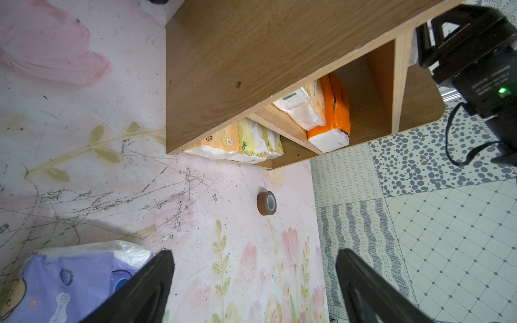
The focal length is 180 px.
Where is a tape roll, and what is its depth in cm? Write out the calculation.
Location: (266, 201)
Opposite edges: (265, 192), (268, 214)
Size in the image = sqrt((268 - 265)^2 + (214 - 192)^2) = 22 px
Physical size: about 5.3 cm
Distance = focal length * physical size / size in the image = 180 * 5.3 / 22 = 43.4 cm
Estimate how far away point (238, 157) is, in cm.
37.4
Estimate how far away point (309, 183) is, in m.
0.821
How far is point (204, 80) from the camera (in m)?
0.263
